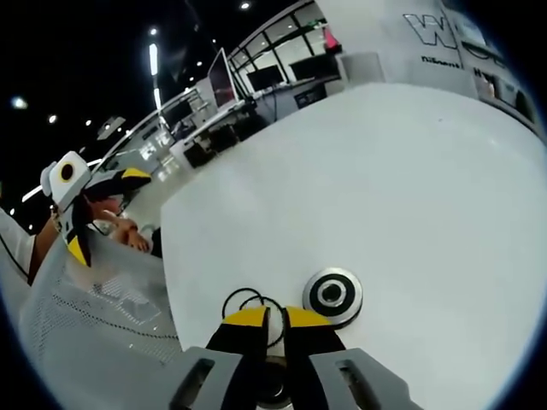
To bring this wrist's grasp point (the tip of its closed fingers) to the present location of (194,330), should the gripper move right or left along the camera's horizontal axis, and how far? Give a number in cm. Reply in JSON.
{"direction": "left", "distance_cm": 8.7}

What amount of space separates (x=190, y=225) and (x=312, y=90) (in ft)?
6.933

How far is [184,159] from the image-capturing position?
3129mm

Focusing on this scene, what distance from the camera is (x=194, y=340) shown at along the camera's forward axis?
137 millimetres

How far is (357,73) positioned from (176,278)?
189.2 cm

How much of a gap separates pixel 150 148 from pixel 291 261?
543.2cm

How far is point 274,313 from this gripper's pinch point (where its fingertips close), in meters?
0.019

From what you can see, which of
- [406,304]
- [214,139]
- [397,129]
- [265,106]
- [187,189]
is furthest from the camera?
[214,139]

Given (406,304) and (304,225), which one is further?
(304,225)

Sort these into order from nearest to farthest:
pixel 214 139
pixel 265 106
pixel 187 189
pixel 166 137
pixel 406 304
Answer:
pixel 406 304, pixel 187 189, pixel 265 106, pixel 214 139, pixel 166 137

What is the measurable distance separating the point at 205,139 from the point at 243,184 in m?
3.732

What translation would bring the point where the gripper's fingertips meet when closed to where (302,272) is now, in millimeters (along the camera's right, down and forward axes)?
(19, -15, 28)

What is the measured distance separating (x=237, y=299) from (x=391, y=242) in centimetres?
15.2

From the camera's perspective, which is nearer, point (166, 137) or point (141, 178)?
point (141, 178)

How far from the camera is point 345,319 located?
0.318ft

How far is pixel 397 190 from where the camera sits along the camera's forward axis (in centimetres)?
16.9

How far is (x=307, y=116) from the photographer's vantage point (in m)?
0.493

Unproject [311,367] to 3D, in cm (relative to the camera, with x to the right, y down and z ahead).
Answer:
(1.3, 5.4, 4.8)

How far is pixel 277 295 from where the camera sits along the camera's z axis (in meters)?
0.146

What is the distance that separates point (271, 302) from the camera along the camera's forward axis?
0.143 m

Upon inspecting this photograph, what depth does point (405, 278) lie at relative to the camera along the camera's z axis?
4.27 inches

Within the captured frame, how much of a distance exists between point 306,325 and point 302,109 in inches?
26.94

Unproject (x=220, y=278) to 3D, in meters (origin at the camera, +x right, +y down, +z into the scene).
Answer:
(-0.061, 0.065, 0.184)

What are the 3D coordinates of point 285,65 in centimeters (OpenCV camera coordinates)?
(21.7, -319.0, 275.7)

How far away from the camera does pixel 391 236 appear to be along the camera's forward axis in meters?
0.138

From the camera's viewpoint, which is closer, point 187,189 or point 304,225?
point 304,225

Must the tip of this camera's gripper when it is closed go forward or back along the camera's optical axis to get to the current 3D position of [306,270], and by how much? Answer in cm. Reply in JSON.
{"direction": "forward", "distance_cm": 2.7}
